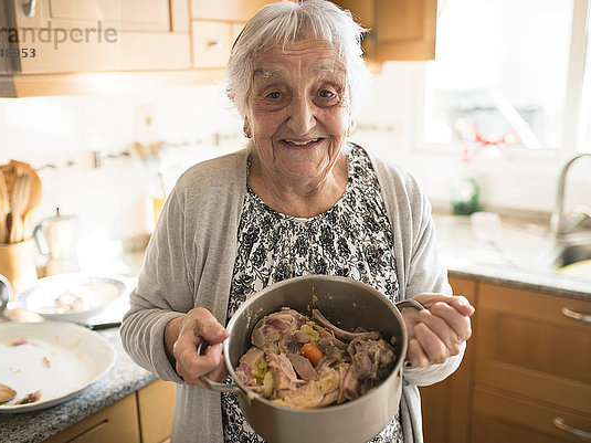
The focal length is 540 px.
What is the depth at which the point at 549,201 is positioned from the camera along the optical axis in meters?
2.24

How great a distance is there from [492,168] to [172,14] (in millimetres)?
1504

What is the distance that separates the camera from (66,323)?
4.49 feet

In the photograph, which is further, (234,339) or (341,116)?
(341,116)

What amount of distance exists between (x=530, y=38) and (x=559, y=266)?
37.5 inches

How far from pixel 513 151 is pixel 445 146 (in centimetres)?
29

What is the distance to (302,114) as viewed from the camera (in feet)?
3.14

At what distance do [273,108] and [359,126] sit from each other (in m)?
1.75

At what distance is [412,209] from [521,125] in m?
1.47

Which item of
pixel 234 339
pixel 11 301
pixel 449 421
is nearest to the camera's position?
pixel 234 339

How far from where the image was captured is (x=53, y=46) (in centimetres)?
123

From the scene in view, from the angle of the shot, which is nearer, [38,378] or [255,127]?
[255,127]

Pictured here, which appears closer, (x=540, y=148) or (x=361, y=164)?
(x=361, y=164)

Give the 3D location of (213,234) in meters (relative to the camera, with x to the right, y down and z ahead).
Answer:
(-0.16, 0.03, 1.04)

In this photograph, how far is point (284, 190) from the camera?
3.51 feet

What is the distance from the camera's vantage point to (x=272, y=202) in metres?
1.07

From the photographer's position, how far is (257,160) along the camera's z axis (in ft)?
3.73

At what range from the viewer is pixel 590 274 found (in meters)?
1.90

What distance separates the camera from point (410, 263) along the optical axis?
3.59 ft

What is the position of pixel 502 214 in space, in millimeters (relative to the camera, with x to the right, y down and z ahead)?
(884, -28, 2344)

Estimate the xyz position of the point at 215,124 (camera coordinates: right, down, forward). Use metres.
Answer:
(-0.33, -0.40, 2.26)

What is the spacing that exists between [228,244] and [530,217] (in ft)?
5.49

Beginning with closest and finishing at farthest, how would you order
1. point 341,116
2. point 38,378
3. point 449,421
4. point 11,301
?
point 341,116 < point 38,378 < point 11,301 < point 449,421
